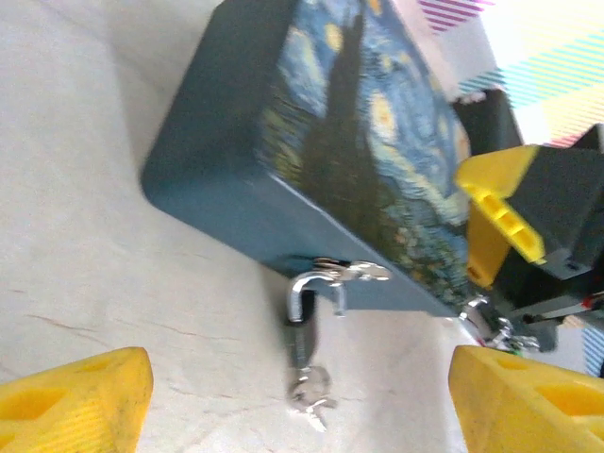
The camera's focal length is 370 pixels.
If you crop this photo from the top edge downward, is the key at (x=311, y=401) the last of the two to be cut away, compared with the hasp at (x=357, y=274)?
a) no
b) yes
b) yes

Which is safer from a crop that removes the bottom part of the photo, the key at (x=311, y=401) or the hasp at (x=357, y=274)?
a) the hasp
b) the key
a) the hasp

